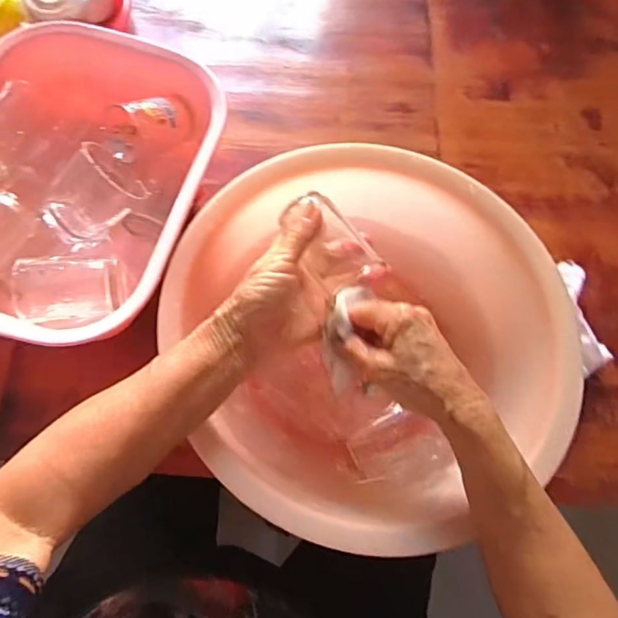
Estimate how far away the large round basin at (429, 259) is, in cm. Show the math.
Edges: (156, 343), (581, 346)
True size: about 37.9 cm
Size in pixels = sqrt((581 - 156)^2 + (346 - 343)^2) = 425 px
Focal length: about 510 px
Depth = focal length * true size / size in pixels = 510 * 37.9 / 425 = 45.5 cm
